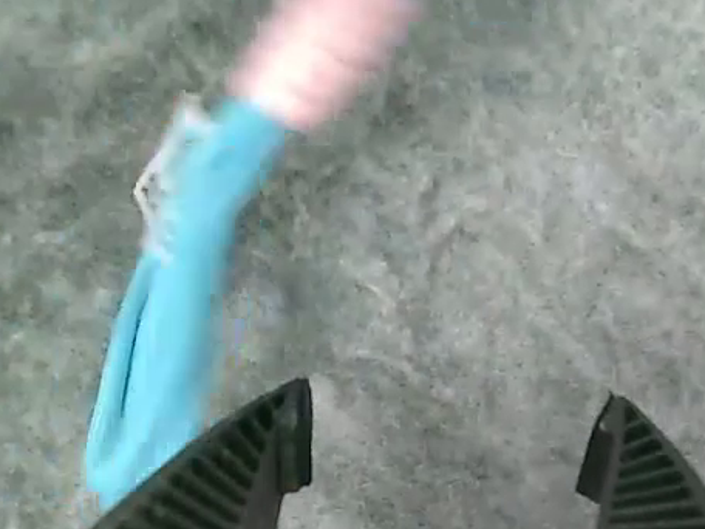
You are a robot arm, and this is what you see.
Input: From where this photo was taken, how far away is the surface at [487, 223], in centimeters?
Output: 17.1cm from the camera.
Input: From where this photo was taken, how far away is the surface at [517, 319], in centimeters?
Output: 16.8cm from the camera.
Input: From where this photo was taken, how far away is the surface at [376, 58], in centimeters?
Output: 17.4cm from the camera.
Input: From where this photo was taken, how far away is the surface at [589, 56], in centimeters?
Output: 18.0cm from the camera.
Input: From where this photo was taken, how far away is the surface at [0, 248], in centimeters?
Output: 15.7cm from the camera.
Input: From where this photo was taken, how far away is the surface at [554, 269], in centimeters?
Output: 17.1cm from the camera.
